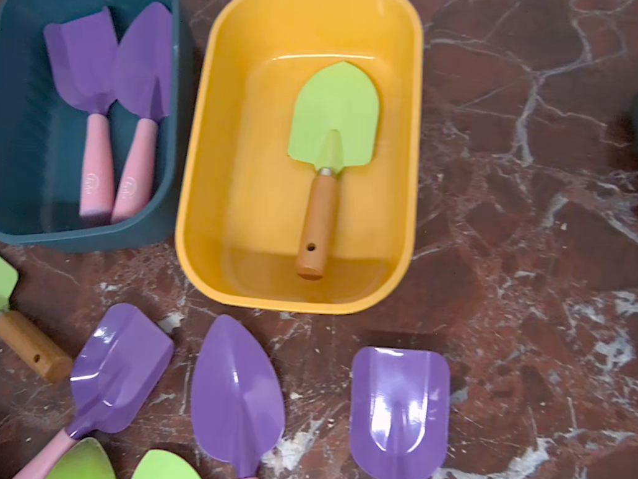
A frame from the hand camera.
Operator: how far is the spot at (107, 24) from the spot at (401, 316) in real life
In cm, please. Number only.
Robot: 36.8
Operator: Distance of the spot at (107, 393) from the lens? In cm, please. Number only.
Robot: 32.5
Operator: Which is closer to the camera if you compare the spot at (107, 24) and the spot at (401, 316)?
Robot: spot at (401, 316)
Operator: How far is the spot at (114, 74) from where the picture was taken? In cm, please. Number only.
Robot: 40.1
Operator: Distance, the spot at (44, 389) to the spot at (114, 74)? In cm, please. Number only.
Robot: 26.8
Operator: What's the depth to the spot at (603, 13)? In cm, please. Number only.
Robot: 38.7
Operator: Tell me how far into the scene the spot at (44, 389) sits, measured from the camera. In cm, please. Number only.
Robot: 33.9
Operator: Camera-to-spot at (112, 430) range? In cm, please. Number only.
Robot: 31.2
